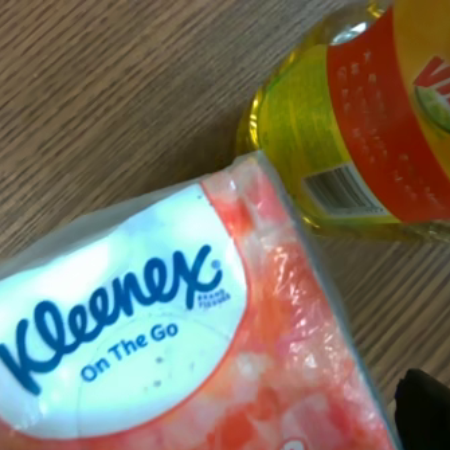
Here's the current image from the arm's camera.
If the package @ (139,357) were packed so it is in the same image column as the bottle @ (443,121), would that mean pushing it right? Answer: yes
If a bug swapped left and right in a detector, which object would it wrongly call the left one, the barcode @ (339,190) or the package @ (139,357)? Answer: the barcode
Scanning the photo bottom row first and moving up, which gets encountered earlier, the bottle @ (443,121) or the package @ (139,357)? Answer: the package
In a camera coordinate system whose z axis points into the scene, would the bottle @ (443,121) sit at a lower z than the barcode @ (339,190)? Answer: yes
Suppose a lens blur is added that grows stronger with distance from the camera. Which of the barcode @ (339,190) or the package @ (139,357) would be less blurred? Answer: the package
